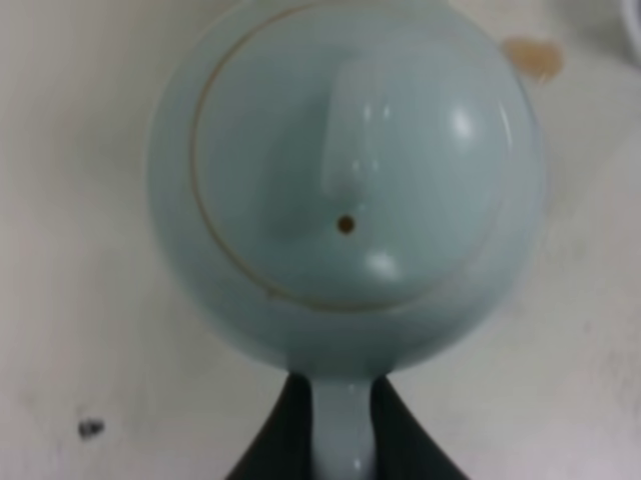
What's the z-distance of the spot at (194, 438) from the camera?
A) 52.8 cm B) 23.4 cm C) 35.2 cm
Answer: B
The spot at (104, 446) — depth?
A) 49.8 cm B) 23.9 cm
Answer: B
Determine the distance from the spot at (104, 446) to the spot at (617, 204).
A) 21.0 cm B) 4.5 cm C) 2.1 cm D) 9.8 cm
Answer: A
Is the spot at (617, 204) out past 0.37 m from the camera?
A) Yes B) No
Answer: B
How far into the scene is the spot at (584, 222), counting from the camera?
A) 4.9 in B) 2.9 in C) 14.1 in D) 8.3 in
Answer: D
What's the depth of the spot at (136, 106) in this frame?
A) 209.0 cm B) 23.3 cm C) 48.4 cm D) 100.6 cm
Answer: B
